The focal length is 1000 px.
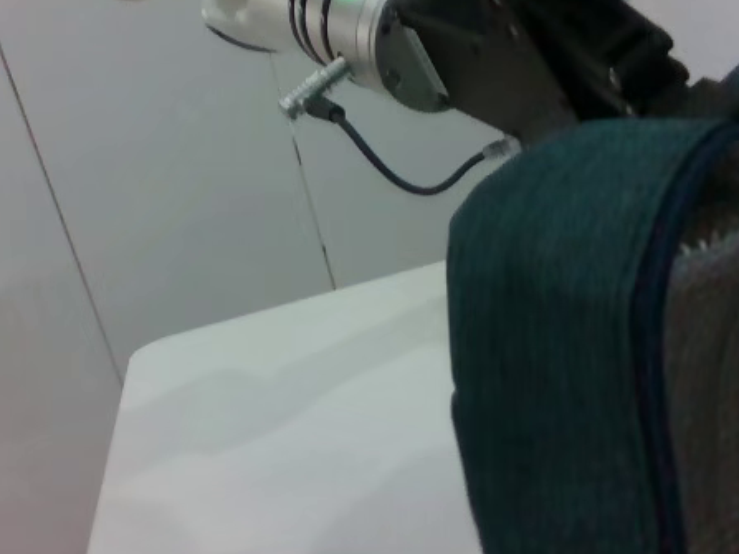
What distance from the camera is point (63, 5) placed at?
4.609ft

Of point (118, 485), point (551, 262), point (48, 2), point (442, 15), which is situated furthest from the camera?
point (48, 2)

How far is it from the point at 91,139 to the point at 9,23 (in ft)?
0.636

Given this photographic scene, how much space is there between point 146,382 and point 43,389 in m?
0.997

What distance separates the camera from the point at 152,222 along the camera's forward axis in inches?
59.63

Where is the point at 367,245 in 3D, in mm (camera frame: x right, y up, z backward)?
(-3, 49, -1566)

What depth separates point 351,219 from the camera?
1549 mm

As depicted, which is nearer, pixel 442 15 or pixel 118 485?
pixel 442 15

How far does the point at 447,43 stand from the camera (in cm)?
35.8

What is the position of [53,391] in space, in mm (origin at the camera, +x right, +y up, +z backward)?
(-503, -182, -1582)

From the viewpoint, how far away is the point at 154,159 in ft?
4.873

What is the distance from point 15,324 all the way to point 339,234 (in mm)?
523

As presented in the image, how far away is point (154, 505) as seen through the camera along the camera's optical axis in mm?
501

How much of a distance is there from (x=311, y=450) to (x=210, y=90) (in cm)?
103.1

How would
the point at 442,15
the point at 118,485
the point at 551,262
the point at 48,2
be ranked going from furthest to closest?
1. the point at 48,2
2. the point at 118,485
3. the point at 442,15
4. the point at 551,262

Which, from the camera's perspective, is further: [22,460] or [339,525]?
[22,460]

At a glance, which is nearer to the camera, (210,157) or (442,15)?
(442,15)

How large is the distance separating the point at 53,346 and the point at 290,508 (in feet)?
3.871

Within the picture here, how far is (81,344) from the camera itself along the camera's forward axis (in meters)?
1.561

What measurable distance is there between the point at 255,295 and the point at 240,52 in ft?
1.234

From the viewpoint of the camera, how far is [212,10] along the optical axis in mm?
506

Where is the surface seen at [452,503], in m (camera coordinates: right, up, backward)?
(0.037, -0.100, -0.447)

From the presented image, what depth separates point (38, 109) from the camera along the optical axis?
1445 mm
